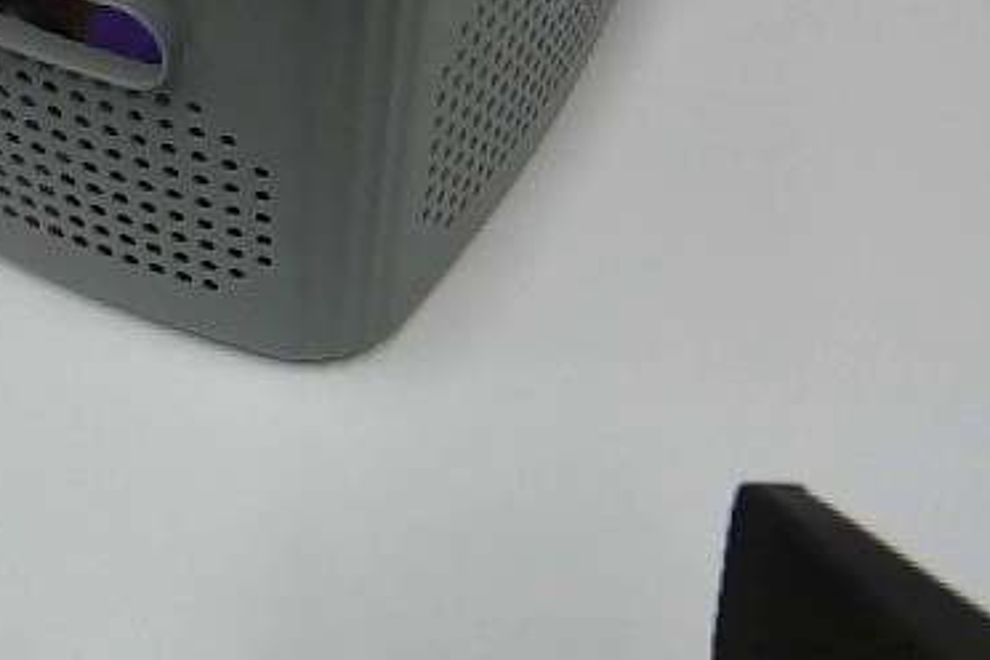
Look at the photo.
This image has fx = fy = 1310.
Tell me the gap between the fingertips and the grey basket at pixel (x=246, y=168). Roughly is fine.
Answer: 279 mm.
